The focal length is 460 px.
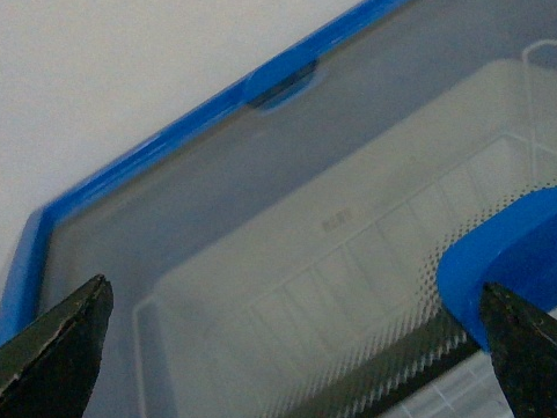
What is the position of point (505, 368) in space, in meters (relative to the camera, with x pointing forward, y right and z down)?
(0.095, 0.045, 0.032)

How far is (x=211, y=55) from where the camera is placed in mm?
435

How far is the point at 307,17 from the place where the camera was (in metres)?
0.450

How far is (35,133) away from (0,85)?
50mm

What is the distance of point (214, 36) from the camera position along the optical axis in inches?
16.87

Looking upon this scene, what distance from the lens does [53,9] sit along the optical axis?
1.236 ft

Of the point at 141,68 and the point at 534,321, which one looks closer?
the point at 534,321

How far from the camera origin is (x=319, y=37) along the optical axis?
1.448 feet

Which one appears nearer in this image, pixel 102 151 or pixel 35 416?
pixel 35 416

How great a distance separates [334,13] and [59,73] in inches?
10.52

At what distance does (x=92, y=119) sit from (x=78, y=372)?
0.382 metres

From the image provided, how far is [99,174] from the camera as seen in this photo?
434mm

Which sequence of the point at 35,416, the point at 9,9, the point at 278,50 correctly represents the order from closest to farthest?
the point at 35,416, the point at 9,9, the point at 278,50

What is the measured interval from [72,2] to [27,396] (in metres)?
0.397

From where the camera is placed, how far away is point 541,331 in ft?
0.280

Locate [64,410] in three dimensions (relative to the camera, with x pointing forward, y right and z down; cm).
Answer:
(8.0, -3.8, 3.6)

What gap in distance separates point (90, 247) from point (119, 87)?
0.149m

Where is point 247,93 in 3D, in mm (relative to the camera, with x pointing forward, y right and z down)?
(431, -30, -109)

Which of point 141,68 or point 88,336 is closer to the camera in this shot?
point 88,336

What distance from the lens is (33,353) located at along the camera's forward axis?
0.071 meters

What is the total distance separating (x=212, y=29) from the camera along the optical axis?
1.394 ft

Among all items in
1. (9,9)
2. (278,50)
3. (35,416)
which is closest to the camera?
(35,416)

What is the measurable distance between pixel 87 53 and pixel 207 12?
0.115 metres
